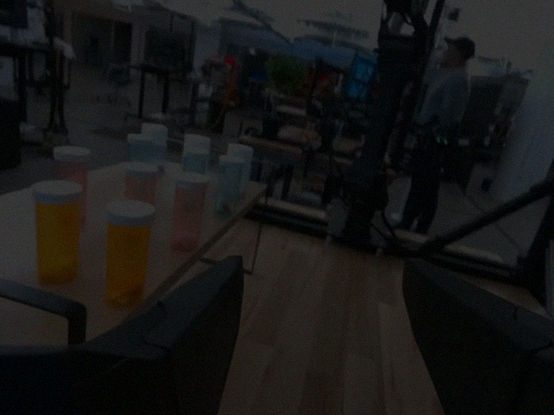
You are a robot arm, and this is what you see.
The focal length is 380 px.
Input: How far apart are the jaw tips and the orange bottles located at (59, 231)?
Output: 192 mm
